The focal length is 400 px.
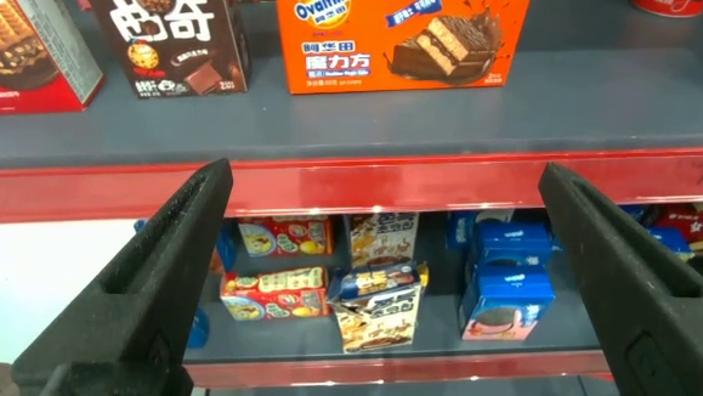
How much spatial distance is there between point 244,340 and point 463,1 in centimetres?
54.7

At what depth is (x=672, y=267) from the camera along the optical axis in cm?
8.2

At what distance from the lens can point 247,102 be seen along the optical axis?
1.026 feet

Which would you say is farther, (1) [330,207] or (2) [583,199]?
(1) [330,207]

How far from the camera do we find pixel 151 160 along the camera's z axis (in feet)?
0.922

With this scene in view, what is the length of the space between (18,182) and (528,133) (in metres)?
0.363

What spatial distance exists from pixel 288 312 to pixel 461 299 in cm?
27.7

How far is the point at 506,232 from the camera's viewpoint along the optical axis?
567 millimetres

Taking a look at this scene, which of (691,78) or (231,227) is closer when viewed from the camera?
(691,78)

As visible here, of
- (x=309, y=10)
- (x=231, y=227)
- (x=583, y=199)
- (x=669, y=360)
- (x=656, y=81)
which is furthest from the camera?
(x=231, y=227)

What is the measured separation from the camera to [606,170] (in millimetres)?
278

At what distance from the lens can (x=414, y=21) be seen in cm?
27.5

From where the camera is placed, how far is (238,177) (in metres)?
0.277

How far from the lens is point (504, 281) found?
0.521 metres

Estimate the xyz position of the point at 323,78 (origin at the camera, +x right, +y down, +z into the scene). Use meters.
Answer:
(-0.021, -0.092, 0.305)

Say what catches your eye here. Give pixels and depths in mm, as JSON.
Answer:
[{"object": "brown chocolate box", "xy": [175, 34], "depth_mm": 280}]

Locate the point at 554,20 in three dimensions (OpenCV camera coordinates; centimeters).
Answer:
(20.3, -17.8, 39.1)

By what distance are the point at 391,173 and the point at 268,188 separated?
0.087m
